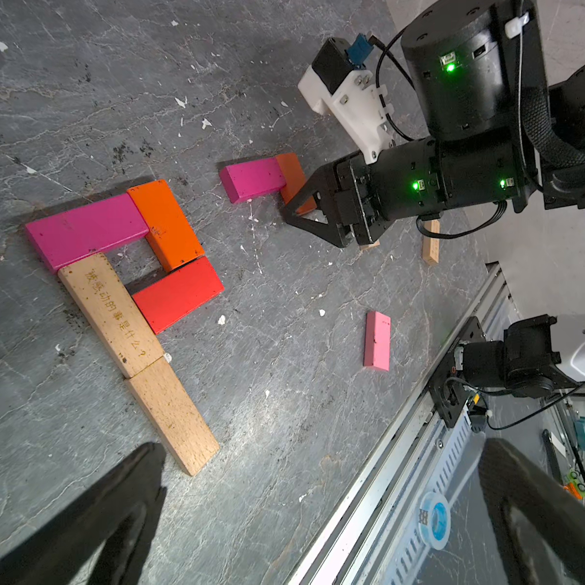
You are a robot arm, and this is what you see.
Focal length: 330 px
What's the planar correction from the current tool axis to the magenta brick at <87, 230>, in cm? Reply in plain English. To center the magenta brick at <87, 230> on the tool axis, the gripper moves 14.6 cm left and 2.2 cm up.
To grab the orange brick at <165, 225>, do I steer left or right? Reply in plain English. Relative to the gripper, the orange brick at <165, 225> is on the left.
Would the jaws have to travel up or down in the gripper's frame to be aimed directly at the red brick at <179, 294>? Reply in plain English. For pointing at the red brick at <179, 294>, the required vertical shift in the tool frame is down.
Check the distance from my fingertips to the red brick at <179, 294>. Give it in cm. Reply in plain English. Right now, the red brick at <179, 294> is 17.5 cm from the gripper tips.
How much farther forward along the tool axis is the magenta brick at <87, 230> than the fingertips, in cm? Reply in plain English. Along the tool axis, the magenta brick at <87, 230> sits beyond the tool tip by 13.1 cm.
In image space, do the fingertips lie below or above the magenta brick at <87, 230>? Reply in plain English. In the photo, the fingertips are below the magenta brick at <87, 230>.
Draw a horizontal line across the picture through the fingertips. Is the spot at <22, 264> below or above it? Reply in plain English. The spot at <22, 264> appears above the fingertips in the picture.
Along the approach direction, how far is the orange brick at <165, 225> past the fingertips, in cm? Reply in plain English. The orange brick at <165, 225> lies ahead of the gripper tips, along the gripper axis, by 16.5 cm.
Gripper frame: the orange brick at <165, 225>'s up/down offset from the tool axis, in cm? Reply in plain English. In the tool frame, the up-or-down offset from the tool line to the orange brick at <165, 225> is 1.4 cm up.
